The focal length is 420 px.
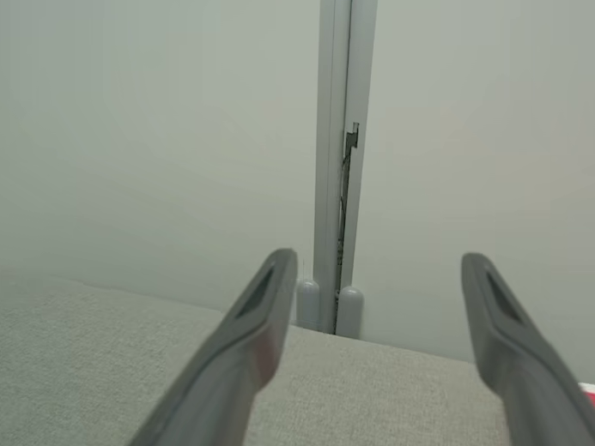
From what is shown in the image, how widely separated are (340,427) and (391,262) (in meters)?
0.35

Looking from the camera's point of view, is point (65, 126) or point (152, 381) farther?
point (65, 126)

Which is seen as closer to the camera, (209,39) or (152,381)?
(152,381)

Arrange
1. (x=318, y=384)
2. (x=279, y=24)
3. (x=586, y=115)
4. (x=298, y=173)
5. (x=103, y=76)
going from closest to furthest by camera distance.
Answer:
1. (x=318, y=384)
2. (x=586, y=115)
3. (x=279, y=24)
4. (x=298, y=173)
5. (x=103, y=76)

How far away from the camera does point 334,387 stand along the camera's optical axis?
12.72 inches

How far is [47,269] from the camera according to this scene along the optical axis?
2.911 ft

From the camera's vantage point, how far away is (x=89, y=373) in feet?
1.11

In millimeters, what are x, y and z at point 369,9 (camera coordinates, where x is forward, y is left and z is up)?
(493, -84, 252)

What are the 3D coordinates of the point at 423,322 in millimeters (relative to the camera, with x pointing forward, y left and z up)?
(634, -197, -157)

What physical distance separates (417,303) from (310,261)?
0.18 metres

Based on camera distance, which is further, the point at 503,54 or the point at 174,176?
the point at 174,176

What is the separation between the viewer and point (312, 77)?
1.798ft

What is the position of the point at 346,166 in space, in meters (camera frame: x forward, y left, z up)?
(0.595, -0.069, 0.080)

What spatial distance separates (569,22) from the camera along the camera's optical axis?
410 millimetres

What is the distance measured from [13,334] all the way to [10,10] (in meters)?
0.52

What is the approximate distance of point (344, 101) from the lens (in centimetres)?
55.5

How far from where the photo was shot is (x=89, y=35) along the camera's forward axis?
646mm

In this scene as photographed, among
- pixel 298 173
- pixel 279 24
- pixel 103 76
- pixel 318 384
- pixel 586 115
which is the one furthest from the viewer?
pixel 103 76

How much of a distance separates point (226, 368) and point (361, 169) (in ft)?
1.70

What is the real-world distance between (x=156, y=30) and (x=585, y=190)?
0.59 metres

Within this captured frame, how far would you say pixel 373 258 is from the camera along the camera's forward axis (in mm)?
621

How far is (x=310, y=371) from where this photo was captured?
1.120ft

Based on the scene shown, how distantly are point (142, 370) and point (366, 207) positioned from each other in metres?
0.36
